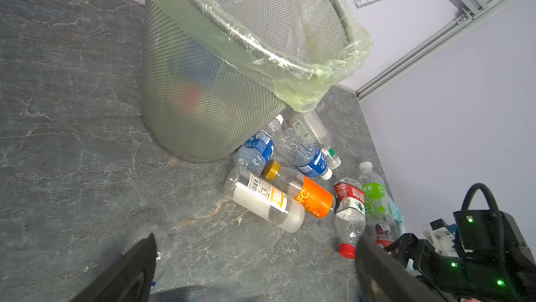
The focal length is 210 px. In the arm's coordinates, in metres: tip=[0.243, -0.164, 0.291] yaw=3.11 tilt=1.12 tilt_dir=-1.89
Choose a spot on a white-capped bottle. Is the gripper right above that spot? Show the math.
White-capped bottle: pixel (294, 147)
Where the gripper would land: (148, 270)
Error right in the picture ≈ 0.239 m
Error up in the picture ≈ 0.213 m
Picture right, in the arm's axes = (cos(yaw), sin(yaw)) = (cos(3.11), sin(3.11)) = (-1.000, 0.032)
Picture up, in the arm's axes = (-sin(yaw), cos(yaw)) = (-0.032, -1.000)
Move = error right × picture right + error up × picture up = 0.239 × (-1.000, 0.032) + 0.213 × (-0.032, -1.000) = (-0.246, -0.205) m
Target = tip + move = (0.243, -0.164) + (-0.246, -0.205) = (-0.003, -0.369) m
Length of the move = √((-0.246)² + (-0.205)²) = 0.320 m
Lined up (within 0.02 m)? 0.320 ≥ 0.02, so no
